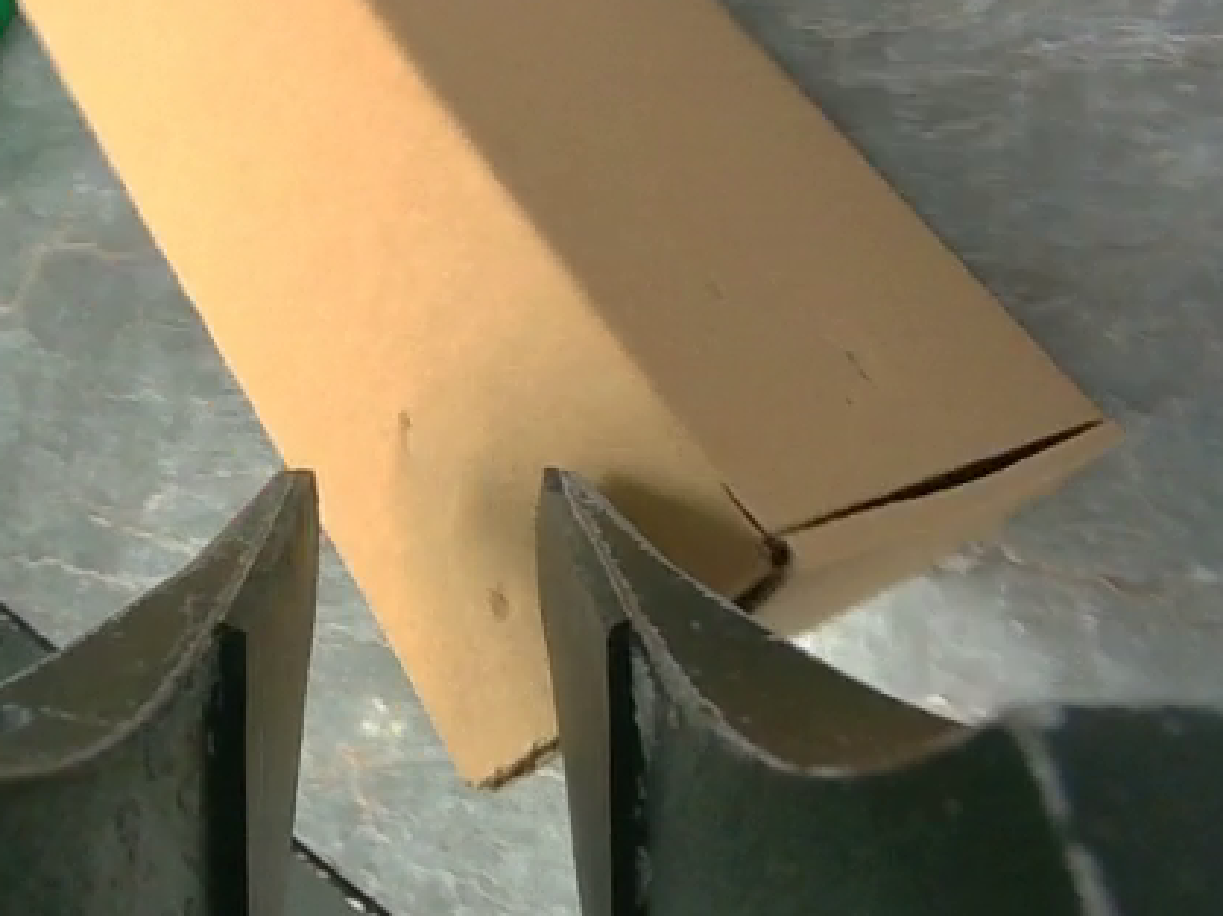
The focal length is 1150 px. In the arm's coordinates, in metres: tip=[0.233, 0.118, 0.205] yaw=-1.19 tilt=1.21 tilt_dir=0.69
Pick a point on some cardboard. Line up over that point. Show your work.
Cardboard: pixel (495, 215)
Spot straight below the gripper: (521, 505)
Gap right in the image: about 0.000 m
Gap up in the image: about 0.043 m
Image right, in the arm's axes = (cos(yaw), sin(yaw)) = (cos(-1.19), sin(-1.19)) = (0.372, -0.928)
Image up, in the arm's axes = (-sin(yaw), cos(yaw)) = (0.928, 0.372)
Move = gap right * image right + gap up * image up = 0.000 * (0.372, -0.928) + 0.043 * (0.928, 0.372) = (0.040, 0.016) m
Target = tip + move = (0.233, 0.118) + (0.040, 0.016) = (0.273, 0.134) m
Distance to move = sqrt(0.040^2 + 0.016^2) = 0.043 m
Lined up before moving (within 0.02 m)? 0.043 >= 0.02, so no
